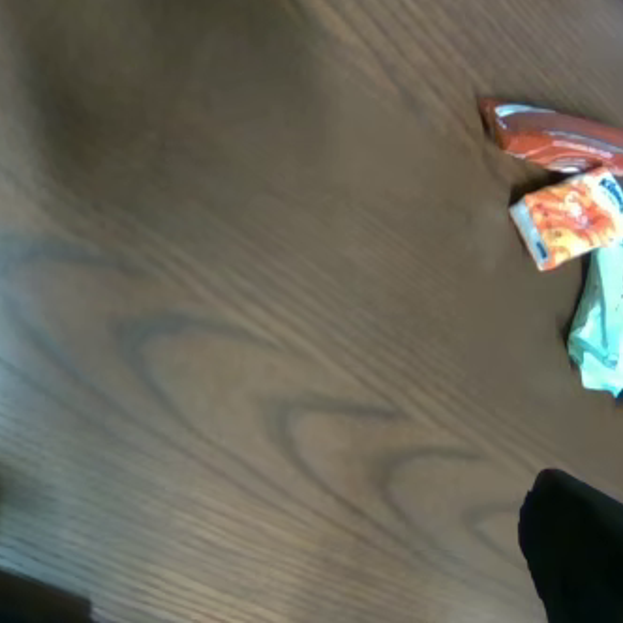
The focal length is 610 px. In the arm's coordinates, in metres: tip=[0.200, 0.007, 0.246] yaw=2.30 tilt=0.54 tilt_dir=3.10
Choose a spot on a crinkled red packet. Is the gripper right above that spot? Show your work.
Crinkled red packet: pixel (573, 145)
Where the gripper would land: (44, 312)
Error right in the image: about 0.347 m
Error up in the image: about 0.109 m
Image right, in the arm's axes = (cos(yaw), sin(yaw)) = (cos(2.30), sin(2.30)) = (-0.666, 0.746)
Image up, in the arm's axes = (-sin(yaw), cos(yaw)) = (-0.746, -0.666)
Move = error right * image right + error up * image up = 0.347 * (-0.666, 0.746) + 0.109 * (-0.746, -0.666) = (-0.312, 0.186) m
Target = tip + move = (0.200, 0.007) + (-0.312, 0.186) = (-0.112, 0.193) m
Distance to move = sqrt((-0.312)^2 + 0.186^2) = 0.363 m
Lined up (within 0.02 m)? 0.363 >= 0.02, so no
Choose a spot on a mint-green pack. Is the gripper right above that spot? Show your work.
Mint-green pack: pixel (603, 342)
Where the gripper would land: (44, 312)
Error right in the image: about 0.391 m
Error up in the image: about -0.032 m
Image right, in the arm's axes = (cos(yaw), sin(yaw)) = (cos(2.30), sin(2.30)) = (-0.666, 0.746)
Image up, in the arm's axes = (-sin(yaw), cos(yaw)) = (-0.746, -0.666)
Move = error right * image right + error up * image up = 0.391 * (-0.666, 0.746) + (-0.032) * (-0.746, -0.666) = (-0.237, 0.313) m
Target = tip + move = (0.200, 0.007) + (-0.237, 0.313) = (-0.037, 0.320) m
Distance to move = sqrt((-0.237)^2 + 0.313^2) = 0.393 m
Lined up (within 0.02 m)? 0.393 >= 0.02, so no
